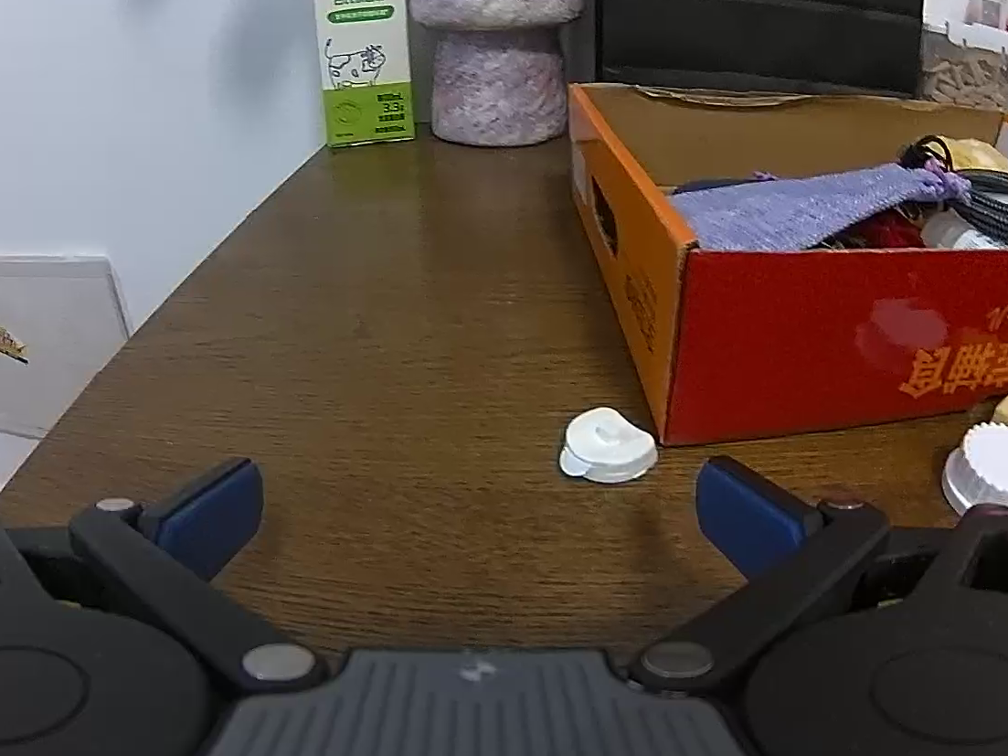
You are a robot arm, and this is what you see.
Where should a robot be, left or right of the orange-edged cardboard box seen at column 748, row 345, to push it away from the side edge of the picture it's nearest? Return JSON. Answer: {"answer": "right"}
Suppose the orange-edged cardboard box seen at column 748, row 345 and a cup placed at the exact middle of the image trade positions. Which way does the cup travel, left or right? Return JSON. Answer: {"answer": "right"}
